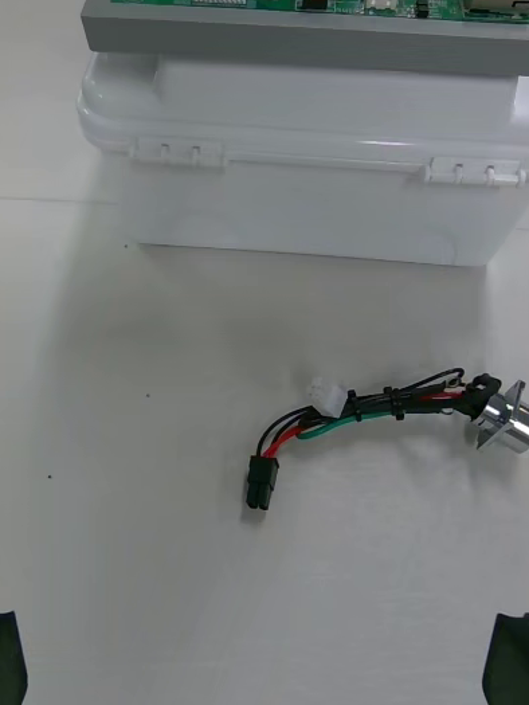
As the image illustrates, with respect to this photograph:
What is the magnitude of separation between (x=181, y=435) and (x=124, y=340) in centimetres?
7.2

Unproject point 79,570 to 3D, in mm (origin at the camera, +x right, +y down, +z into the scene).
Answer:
(-91, 108, 255)

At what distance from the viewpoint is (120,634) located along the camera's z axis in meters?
0.242

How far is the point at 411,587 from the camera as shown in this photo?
0.256 meters

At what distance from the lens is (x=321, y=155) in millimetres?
266

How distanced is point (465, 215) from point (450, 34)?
0.357 ft

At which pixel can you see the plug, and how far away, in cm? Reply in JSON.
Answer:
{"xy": [261, 482], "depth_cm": 26.8}

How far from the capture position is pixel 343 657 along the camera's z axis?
9.48 inches

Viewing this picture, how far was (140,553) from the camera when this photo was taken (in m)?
0.260

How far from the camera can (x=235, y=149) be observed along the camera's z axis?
0.266 metres

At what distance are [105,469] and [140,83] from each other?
0.632 ft

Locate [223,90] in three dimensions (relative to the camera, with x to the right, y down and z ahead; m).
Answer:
(-0.019, -0.119, 0.243)

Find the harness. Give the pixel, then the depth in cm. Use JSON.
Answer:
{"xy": [390, 406], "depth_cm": 27.9}

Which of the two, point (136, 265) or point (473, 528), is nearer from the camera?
point (473, 528)

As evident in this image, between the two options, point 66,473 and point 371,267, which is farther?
point 371,267

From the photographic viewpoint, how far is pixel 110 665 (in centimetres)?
23.5

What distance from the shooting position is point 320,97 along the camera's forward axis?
0.243 m

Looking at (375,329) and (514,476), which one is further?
(375,329)

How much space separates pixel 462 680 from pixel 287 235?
25.5cm
